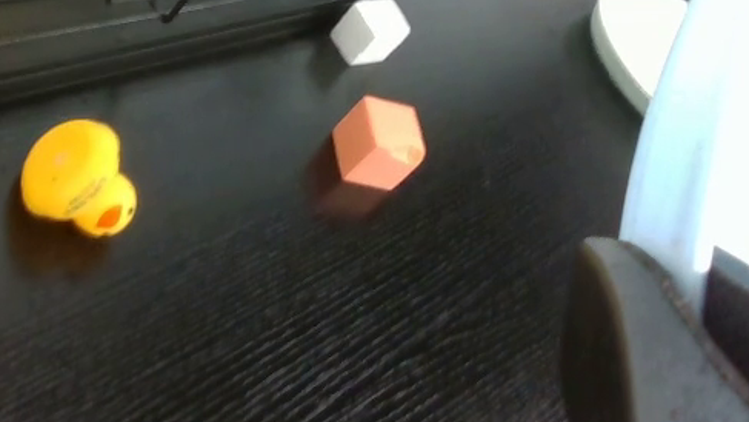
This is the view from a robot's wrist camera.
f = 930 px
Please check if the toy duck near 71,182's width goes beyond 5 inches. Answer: No.
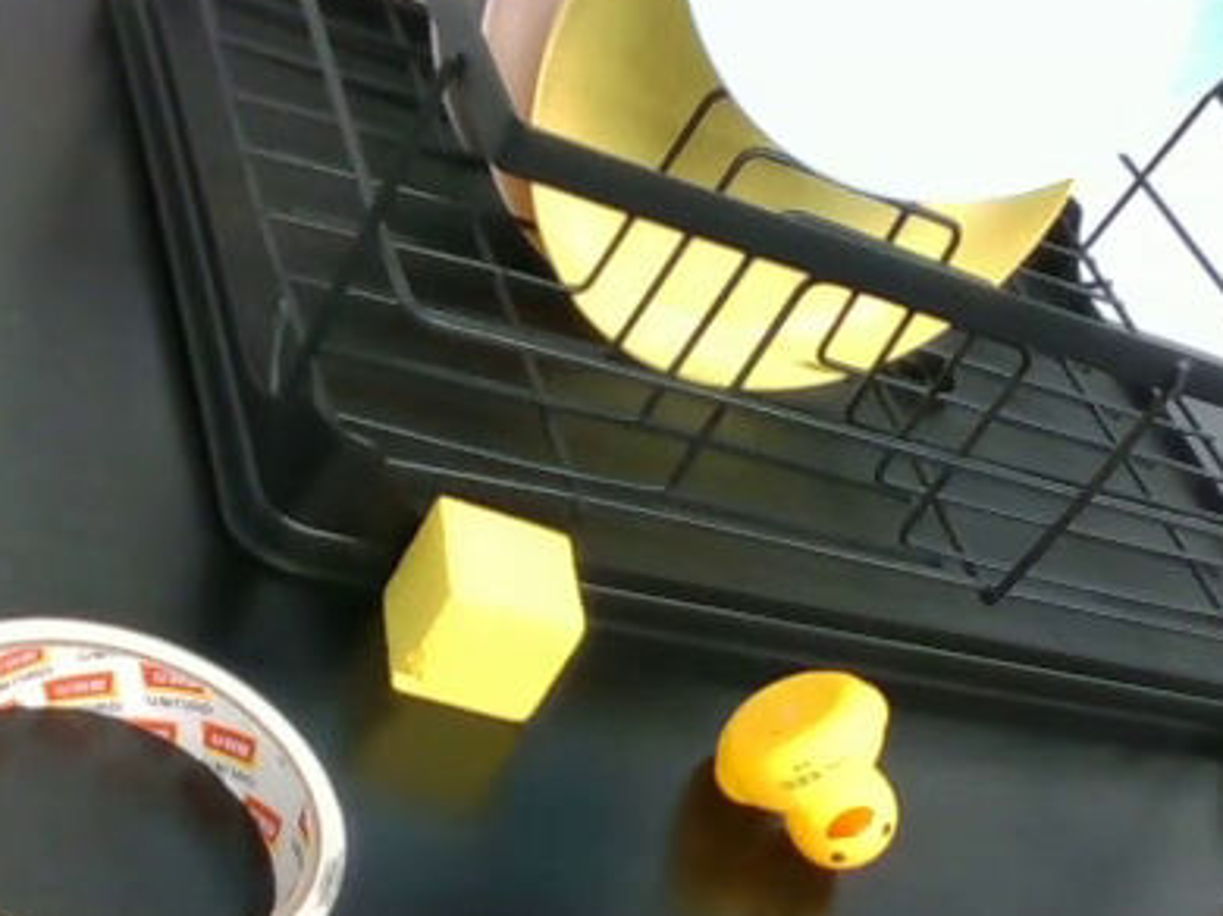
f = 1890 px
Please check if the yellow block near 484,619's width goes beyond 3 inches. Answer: No.
